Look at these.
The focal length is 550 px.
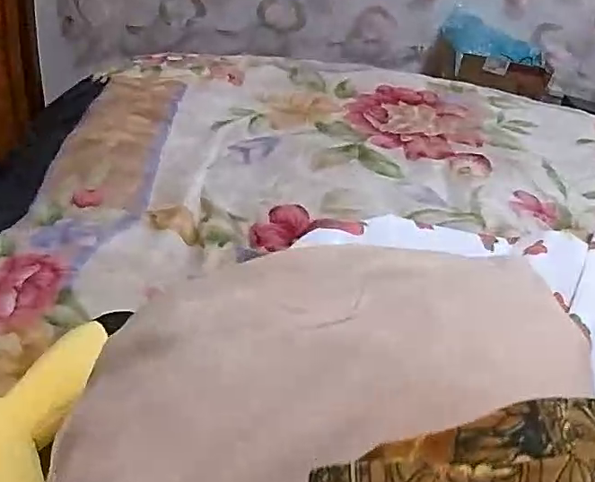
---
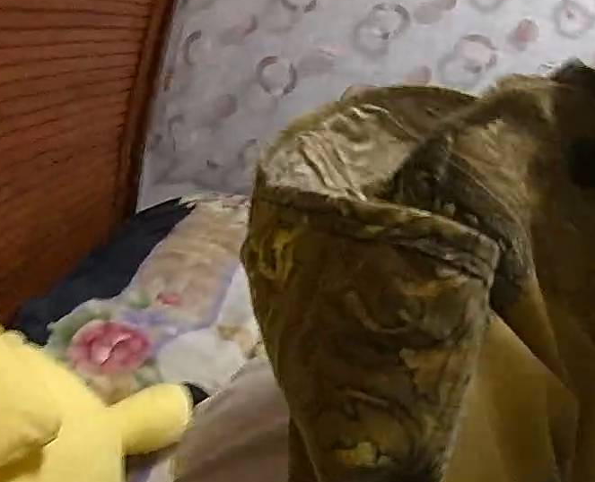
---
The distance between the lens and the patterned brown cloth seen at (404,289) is 81 mm.
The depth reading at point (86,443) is 377 mm.
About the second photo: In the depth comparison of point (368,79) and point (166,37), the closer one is point (166,37).
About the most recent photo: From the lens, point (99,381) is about 559 mm away.
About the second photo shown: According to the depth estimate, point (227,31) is 1847 mm from the camera.
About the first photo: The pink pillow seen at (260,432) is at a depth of 125 mm.
